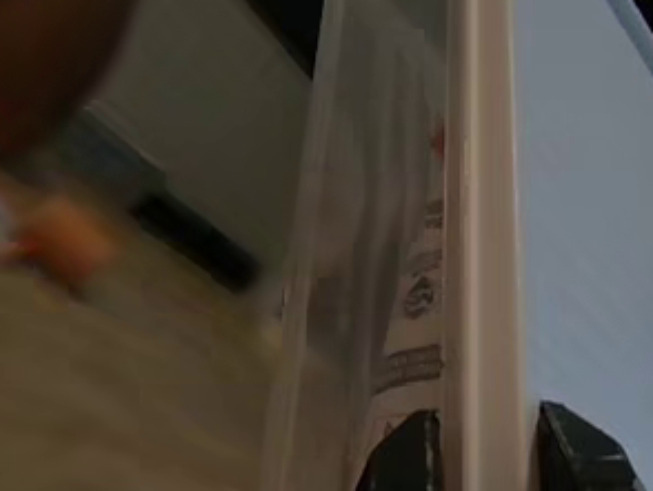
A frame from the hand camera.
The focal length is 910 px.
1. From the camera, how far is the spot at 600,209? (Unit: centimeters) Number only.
17.8
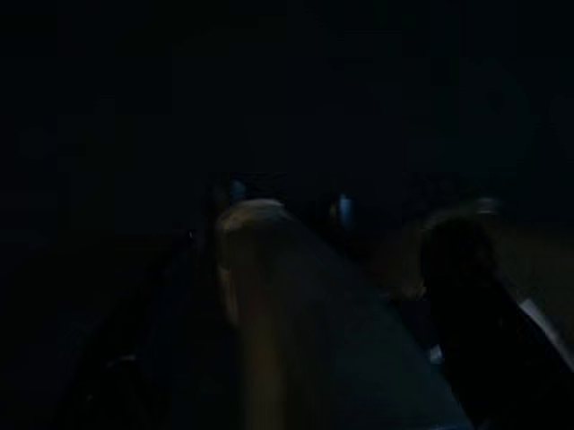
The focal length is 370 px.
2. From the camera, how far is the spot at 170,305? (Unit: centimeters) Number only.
8.2
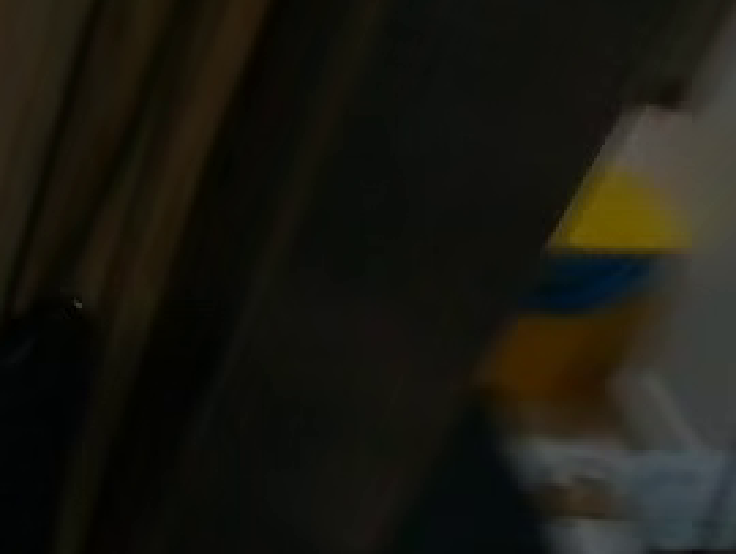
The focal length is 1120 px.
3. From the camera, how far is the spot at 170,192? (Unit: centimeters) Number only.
10.1
